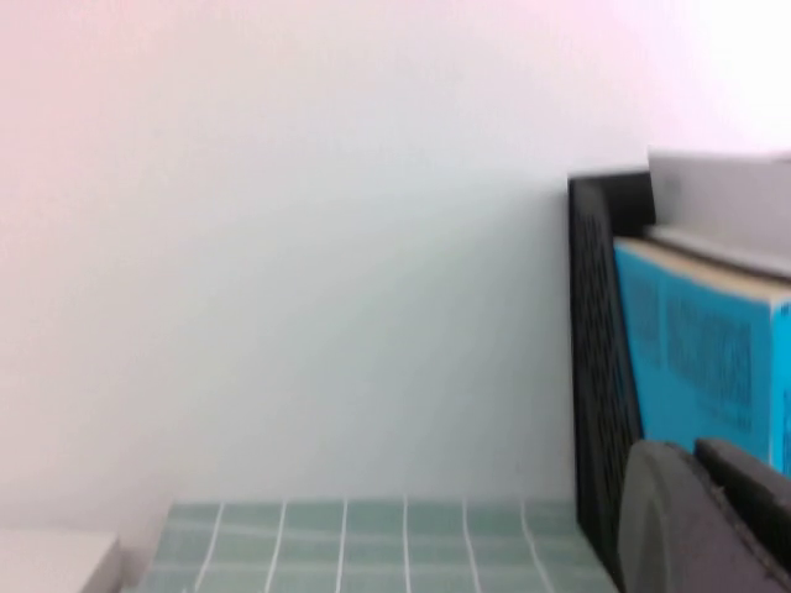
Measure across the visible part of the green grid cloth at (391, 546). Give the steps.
Real size ~ 32.7 cm
Edge pixels: (158, 546), (588, 546)
Size in pixels = 588 - 158 = 430 px
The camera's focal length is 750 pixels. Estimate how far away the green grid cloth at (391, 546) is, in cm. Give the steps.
Distance from the camera = focal length * real size / size in pixels = 750 * 32.7 / 430 = 57.0 cm
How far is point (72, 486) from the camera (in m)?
0.62
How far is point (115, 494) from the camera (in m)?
0.62
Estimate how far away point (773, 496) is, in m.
0.09
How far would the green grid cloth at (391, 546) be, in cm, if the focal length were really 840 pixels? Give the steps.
Distance from the camera = focal length * real size / size in pixels = 840 * 32.7 / 430 = 63.9 cm
